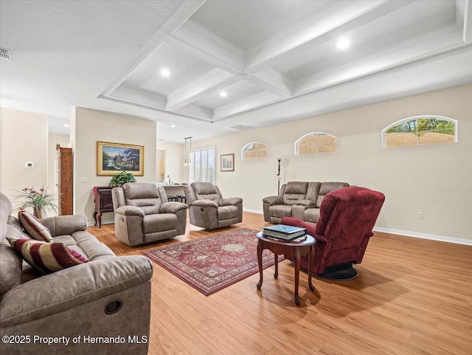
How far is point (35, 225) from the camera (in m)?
1.919
